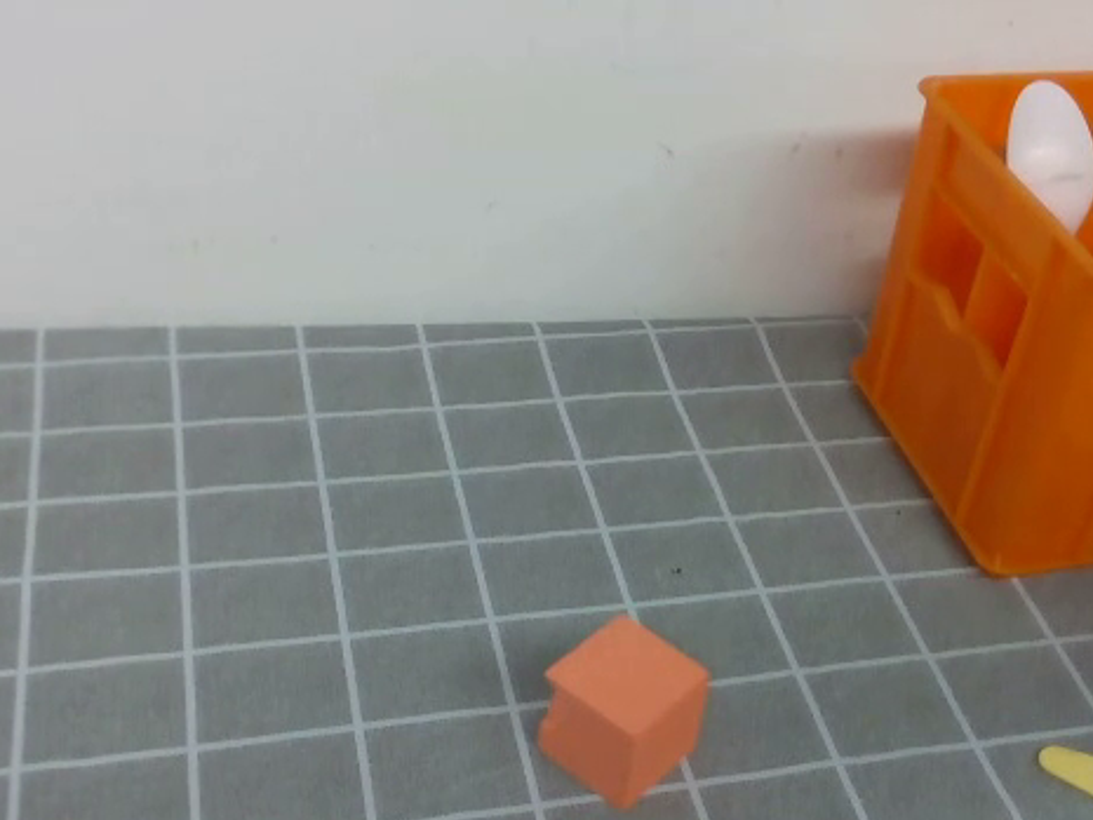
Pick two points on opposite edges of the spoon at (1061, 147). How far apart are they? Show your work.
Real size ≈ 3.2 cm
Endpoints: (1024, 185), (1087, 122)
Size in pixels = sqrt((1087 - 1024)^2 + (185 - 122)^2) = 89 px
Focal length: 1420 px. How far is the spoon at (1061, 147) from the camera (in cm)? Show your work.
Distance from the camera = focal length * real size / size in pixels = 1420 * 3.2 / 89 = 51.1 cm
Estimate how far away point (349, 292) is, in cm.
63.4
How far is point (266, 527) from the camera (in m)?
0.532
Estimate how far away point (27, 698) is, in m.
0.458
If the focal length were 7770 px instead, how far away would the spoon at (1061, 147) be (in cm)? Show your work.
Distance from the camera = focal length * real size / size in pixels = 7770 * 3.2 / 89 = 279.4 cm
